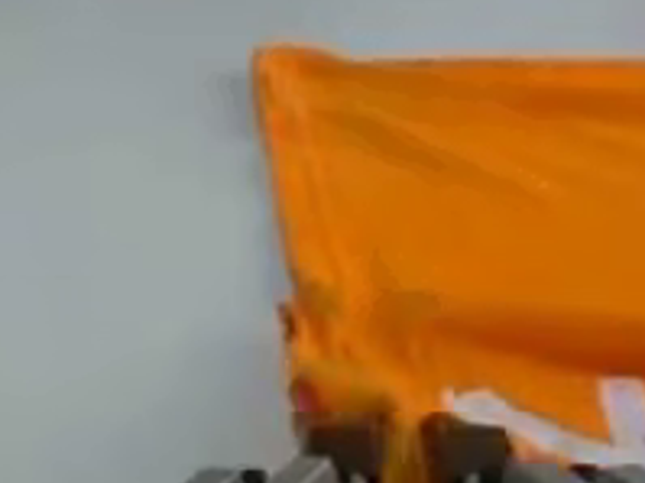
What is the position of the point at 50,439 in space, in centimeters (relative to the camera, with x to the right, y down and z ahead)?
(-7.2, 5.2, 28.8)

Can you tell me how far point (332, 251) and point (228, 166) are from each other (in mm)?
86

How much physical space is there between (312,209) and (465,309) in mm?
79

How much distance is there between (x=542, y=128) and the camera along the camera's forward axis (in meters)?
0.443

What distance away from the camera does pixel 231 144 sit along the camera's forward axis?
43.9 centimetres

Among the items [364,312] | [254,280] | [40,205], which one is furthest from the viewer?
[40,205]

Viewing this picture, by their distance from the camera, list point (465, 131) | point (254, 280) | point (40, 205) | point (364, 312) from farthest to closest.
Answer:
point (465, 131) → point (40, 205) → point (254, 280) → point (364, 312)

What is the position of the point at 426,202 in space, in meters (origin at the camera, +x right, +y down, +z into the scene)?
(0.038, -0.014, 0.390)

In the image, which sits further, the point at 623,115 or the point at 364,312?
the point at 623,115

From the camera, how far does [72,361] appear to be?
12.46 inches

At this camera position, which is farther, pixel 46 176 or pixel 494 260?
pixel 46 176

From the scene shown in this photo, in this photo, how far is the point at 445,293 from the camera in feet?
1.079

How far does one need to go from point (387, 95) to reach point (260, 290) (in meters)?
0.139

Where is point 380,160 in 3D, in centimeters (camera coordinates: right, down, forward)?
(2.3, -3.2, 41.8)

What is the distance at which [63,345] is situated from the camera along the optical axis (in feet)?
1.058

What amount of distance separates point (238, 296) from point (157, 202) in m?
0.070

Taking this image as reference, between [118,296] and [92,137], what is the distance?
11.9 centimetres

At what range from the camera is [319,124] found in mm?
433

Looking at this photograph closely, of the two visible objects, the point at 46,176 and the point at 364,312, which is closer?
the point at 364,312

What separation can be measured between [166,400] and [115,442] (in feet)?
0.070

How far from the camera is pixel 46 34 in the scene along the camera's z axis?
545 millimetres

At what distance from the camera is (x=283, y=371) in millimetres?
310

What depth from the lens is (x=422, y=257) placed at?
14.01 inches
